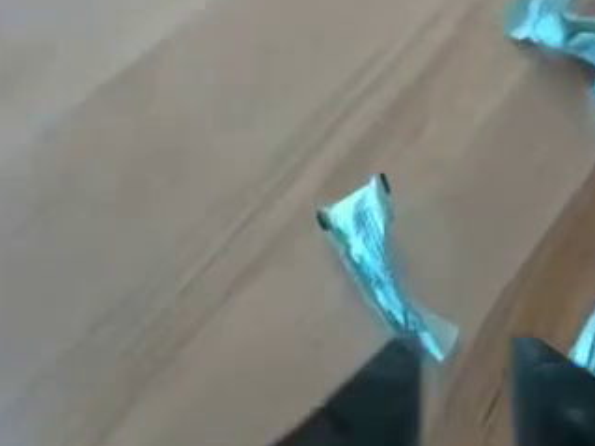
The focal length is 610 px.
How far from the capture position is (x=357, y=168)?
0.655 ft

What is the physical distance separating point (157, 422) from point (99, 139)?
0.267 ft

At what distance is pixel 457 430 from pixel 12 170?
15.0cm

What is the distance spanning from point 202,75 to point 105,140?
0.035 meters

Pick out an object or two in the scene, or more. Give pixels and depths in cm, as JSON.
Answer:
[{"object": "single packet", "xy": [387, 275], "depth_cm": 19.1}]

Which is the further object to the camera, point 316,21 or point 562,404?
point 316,21

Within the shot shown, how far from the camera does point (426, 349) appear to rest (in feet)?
0.624

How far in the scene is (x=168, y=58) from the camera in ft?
0.643

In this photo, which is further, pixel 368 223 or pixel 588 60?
pixel 588 60

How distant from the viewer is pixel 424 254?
7.77 inches

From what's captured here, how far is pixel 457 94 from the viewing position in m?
0.213

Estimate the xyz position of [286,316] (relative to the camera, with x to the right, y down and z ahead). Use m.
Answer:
(-0.003, 0.028, 0.185)

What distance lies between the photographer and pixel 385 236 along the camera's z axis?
0.633 ft

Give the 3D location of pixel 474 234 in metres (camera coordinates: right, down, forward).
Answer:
(0.061, 0.004, 0.202)

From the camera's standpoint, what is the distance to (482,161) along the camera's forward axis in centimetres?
20.9

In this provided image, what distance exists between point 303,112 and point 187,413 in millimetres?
98

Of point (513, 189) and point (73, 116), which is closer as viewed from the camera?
point (73, 116)

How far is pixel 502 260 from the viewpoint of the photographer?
202 millimetres
